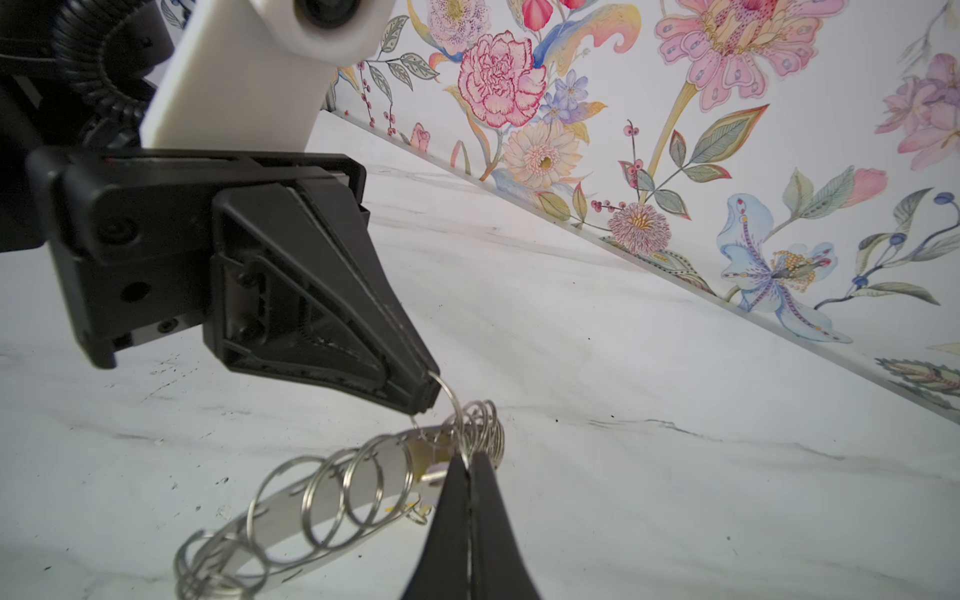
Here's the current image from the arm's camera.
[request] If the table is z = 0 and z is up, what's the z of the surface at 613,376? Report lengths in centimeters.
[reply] Its height is 0.0 cm.
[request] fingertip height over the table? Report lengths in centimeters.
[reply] The tips are 23.4 cm up.
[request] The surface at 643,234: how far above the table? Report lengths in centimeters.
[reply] It's 2.3 cm up.
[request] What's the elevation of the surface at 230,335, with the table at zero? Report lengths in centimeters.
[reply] It's 23.3 cm up.
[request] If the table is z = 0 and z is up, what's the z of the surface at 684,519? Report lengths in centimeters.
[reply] It's 0.0 cm up.
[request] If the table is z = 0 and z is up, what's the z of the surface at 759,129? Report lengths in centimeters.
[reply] Its height is 19.7 cm.
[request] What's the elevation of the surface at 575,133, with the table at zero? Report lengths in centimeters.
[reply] Its height is 12.3 cm.
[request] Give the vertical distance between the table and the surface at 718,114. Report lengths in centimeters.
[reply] It's 19.8 cm up.
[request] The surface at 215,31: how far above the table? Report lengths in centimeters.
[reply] It's 31.0 cm up.
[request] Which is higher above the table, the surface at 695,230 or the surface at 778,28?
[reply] The surface at 778,28 is higher.
